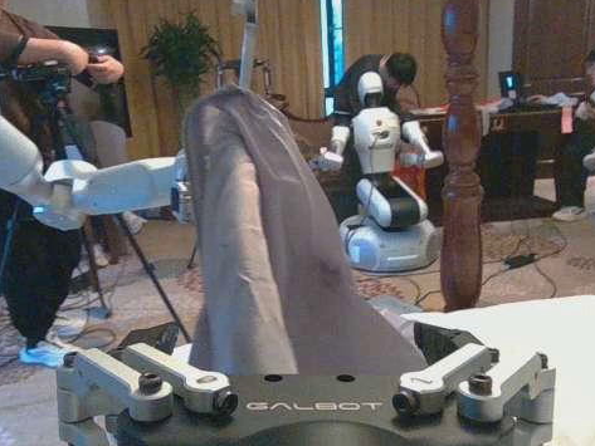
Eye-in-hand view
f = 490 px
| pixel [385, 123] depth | 288.9 centimeters |
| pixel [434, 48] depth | 513.2 centimeters |
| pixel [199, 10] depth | 451.6 centimeters |
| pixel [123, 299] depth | 268.4 centimeters |
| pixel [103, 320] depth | 241.6 centimeters |
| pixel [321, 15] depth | 487.5 centimeters |
